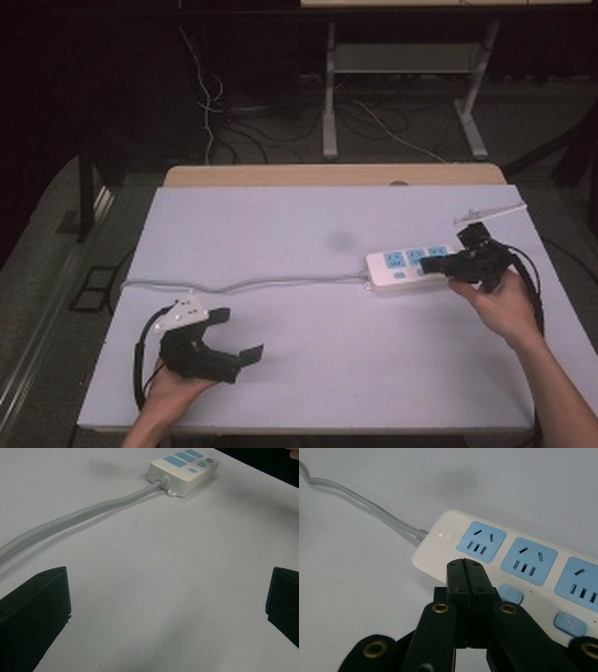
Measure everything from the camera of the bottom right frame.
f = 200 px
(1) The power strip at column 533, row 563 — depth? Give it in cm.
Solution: It's about 15.9 cm away.
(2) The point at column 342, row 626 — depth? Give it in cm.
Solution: It's about 20.1 cm away.
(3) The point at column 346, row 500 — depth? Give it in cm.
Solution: It's about 28.9 cm away.
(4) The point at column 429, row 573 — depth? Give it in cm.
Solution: It's about 17.5 cm away.
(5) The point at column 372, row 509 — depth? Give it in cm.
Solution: It's about 26.0 cm away.
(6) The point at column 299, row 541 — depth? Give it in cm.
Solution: It's about 27.2 cm away.
